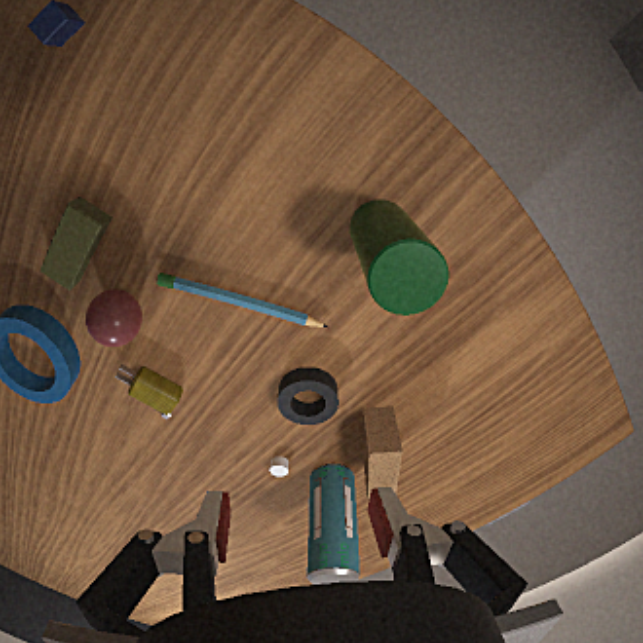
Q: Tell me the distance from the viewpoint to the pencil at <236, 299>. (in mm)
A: Estimated at 283 millimetres.
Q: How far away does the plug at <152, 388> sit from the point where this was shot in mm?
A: Its depth is about 312 millimetres.
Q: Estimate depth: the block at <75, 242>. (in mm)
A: Around 236 millimetres.
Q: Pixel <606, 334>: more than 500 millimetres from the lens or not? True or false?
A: True
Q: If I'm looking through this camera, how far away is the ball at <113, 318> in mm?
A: 248 millimetres or so.
